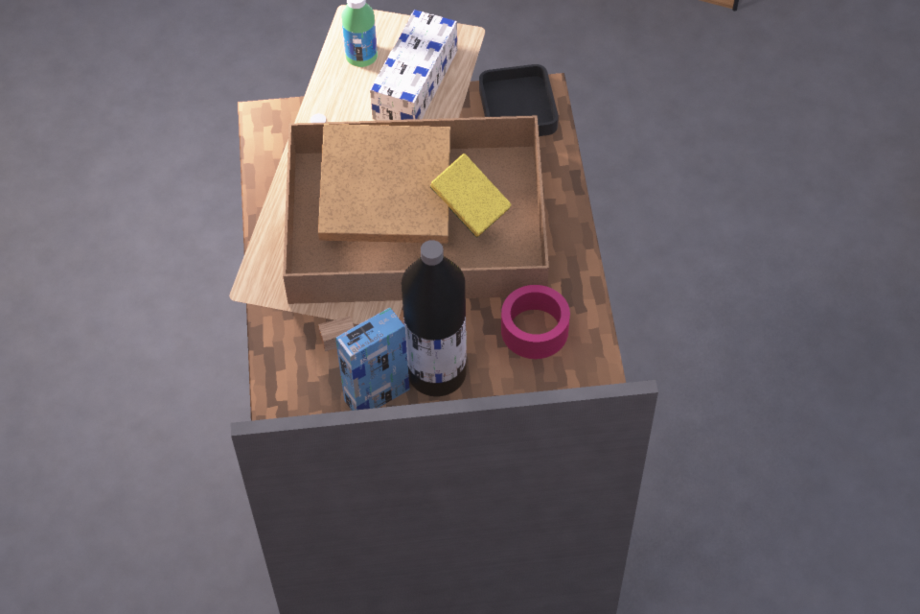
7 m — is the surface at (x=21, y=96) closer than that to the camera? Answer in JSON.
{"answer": true}
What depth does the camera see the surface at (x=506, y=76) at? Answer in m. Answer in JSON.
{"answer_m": 2.62}
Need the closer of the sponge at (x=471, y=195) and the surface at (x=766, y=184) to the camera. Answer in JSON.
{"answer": "sponge at (x=471, y=195)"}
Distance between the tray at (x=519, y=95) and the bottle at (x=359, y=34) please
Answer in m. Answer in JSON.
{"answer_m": 0.29}
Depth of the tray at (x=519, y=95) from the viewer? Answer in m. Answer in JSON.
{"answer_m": 2.61}
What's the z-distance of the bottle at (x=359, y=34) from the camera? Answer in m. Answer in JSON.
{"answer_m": 2.58}
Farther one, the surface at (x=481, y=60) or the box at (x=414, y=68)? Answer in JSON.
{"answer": "surface at (x=481, y=60)"}
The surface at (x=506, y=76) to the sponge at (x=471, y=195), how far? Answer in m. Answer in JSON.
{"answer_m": 0.34}
